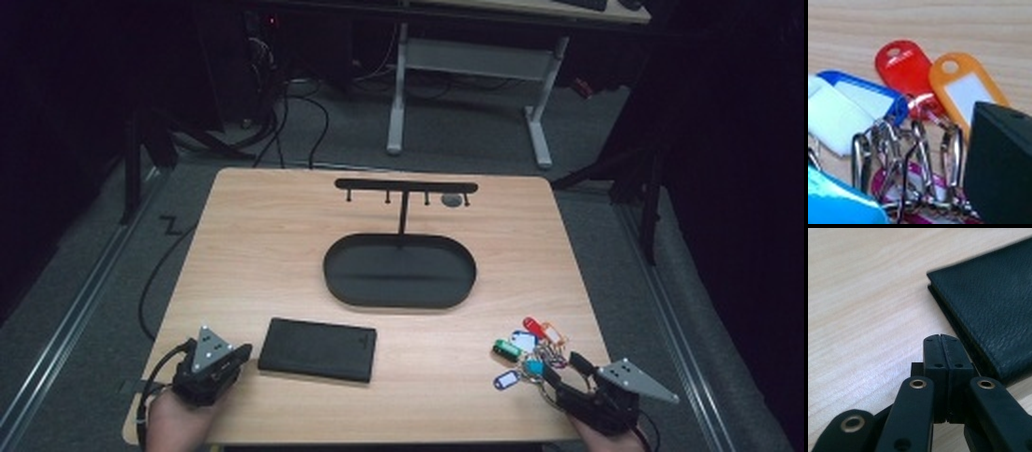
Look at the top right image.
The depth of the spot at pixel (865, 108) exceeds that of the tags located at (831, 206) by 4.5 cm.
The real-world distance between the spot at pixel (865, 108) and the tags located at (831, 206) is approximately 5.6 cm.
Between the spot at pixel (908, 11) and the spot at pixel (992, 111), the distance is 15.1 cm.
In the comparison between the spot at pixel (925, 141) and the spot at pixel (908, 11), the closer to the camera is the spot at pixel (925, 141).
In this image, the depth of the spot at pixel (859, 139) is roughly 16.4 cm.
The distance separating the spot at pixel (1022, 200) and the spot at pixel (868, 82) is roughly 11.9 cm.
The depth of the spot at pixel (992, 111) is 10.3 cm.
